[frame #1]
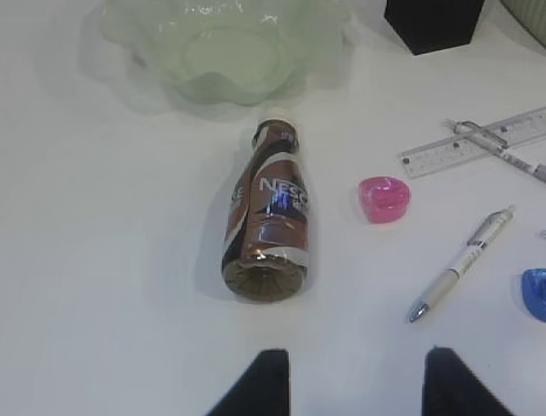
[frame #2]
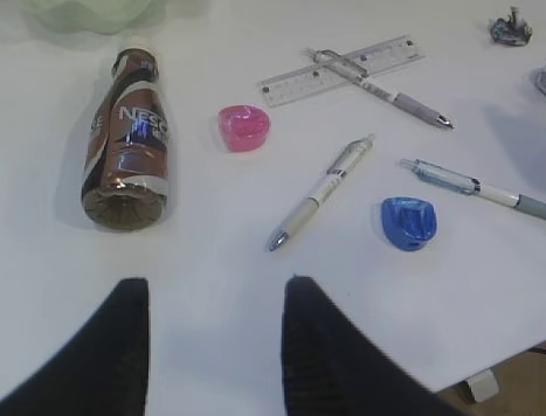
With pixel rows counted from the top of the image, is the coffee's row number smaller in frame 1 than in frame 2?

No

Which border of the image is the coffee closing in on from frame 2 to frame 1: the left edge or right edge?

Right edge

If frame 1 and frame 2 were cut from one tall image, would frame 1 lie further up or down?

Up

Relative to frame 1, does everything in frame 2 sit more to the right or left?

Left

